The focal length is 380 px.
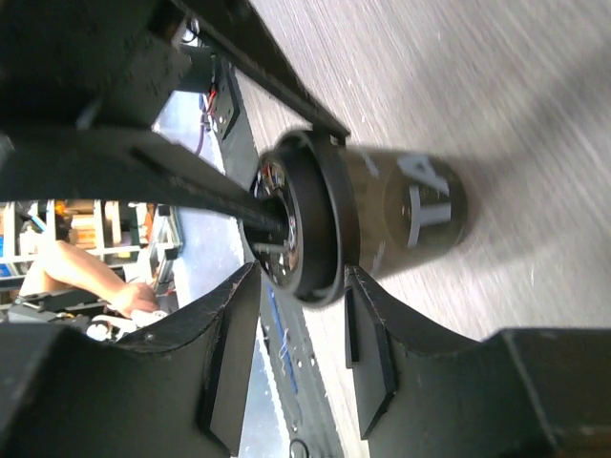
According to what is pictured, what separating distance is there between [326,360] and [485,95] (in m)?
0.256

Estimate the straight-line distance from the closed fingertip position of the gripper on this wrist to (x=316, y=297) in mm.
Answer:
27

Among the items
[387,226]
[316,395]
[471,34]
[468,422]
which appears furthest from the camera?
[316,395]

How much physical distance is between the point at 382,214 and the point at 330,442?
0.284 m

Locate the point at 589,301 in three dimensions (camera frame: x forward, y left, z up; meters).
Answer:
(0.161, -0.123, -0.032)

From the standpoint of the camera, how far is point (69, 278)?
0.965m

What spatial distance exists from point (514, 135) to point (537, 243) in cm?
5.4

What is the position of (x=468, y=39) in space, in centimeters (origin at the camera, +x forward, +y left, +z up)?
(20.1, -8.8, 10.3)

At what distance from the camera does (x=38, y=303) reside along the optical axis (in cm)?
92.2

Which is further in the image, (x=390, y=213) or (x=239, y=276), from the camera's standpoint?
(x=390, y=213)

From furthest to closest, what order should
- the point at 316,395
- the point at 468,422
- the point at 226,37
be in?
the point at 316,395 → the point at 226,37 → the point at 468,422

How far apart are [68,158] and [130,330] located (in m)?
0.885

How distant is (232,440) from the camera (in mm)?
102

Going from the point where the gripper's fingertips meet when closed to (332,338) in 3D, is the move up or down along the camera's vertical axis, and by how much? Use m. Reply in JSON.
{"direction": "down", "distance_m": 0.081}

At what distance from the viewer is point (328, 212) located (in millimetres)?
146

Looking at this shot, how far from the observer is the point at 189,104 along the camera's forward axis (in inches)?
27.13

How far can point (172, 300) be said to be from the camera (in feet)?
3.236

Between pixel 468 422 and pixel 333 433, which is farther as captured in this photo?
pixel 333 433

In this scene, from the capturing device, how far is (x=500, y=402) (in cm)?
3.8

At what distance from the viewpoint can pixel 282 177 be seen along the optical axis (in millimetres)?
165

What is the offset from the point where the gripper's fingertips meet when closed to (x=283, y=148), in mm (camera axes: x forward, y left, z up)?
(16, 8, 53)

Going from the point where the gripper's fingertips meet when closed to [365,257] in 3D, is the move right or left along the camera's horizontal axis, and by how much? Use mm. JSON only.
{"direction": "right", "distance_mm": 27}

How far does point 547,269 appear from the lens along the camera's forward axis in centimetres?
17.5

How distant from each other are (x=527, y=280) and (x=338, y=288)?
3.94 inches

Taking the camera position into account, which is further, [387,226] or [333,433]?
[333,433]

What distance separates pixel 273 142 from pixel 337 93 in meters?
0.124

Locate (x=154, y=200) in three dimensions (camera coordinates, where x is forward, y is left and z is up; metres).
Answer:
(0.138, 0.057, 0.010)
